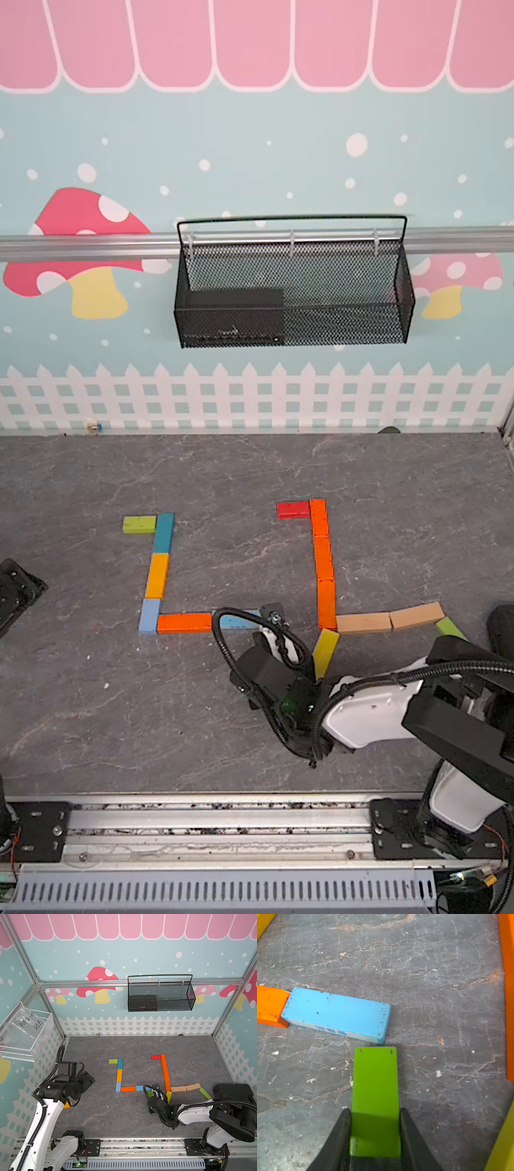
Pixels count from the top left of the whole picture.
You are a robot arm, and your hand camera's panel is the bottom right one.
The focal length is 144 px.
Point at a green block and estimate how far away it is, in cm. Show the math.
Pixel: (375, 1083)
Opposite edges: (352, 1102), (398, 1102)
Apparent size = 398 − 352 = 46 px
Physical size ≈ 2.9 cm
Distance = focal length × physical size ÷ apparent size = 144 × 2.9 ÷ 46 = 9.1 cm
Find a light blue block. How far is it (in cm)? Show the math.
Pixel: (336, 1014)
Opposite edges: (286, 1002), (387, 1025)
Apparent size = √((387 − 286)² + (1025 − 1002)²) = 104 px
Physical size ≈ 8.7 cm
Distance = focal length × physical size ÷ apparent size = 144 × 8.7 ÷ 104 = 12.0 cm
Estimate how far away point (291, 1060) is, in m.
0.12
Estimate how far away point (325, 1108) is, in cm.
10.4
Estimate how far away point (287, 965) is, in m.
0.16
